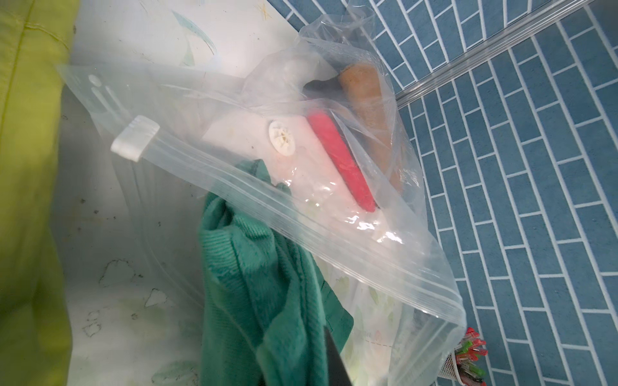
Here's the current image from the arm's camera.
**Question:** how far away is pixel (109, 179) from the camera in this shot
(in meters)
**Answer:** 0.181 m.

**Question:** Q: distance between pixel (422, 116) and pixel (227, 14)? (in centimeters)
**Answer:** 61.6 cm.

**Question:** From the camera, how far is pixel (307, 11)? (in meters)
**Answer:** 0.463 m.

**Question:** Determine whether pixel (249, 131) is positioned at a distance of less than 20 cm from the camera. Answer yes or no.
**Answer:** No.

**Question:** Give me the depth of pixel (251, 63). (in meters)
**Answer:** 0.335 m.

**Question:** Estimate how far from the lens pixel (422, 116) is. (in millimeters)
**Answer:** 687 mm.

